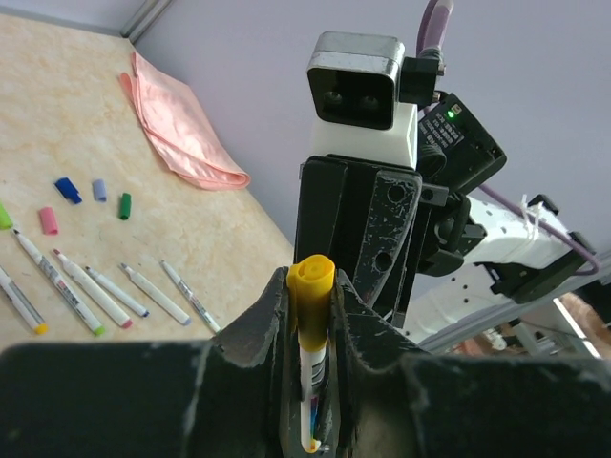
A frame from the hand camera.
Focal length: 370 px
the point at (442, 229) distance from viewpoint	30.8 cm
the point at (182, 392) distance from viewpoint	3.3 cm
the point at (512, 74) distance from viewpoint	71.7 cm
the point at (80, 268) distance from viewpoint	39.4 cm
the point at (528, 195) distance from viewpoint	79.0 cm
